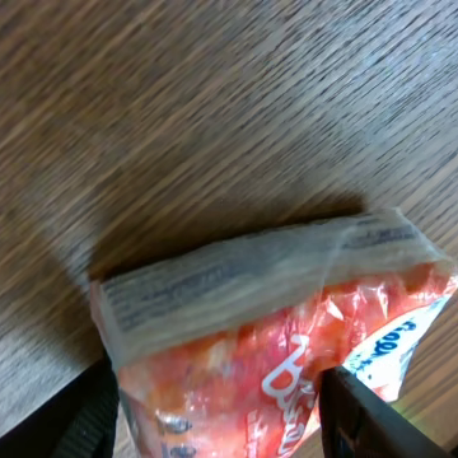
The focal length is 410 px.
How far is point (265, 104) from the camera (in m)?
0.079
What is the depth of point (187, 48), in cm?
6.8
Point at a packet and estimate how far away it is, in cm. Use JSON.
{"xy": [291, 300], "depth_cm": 8.0}
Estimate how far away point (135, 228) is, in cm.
8.2
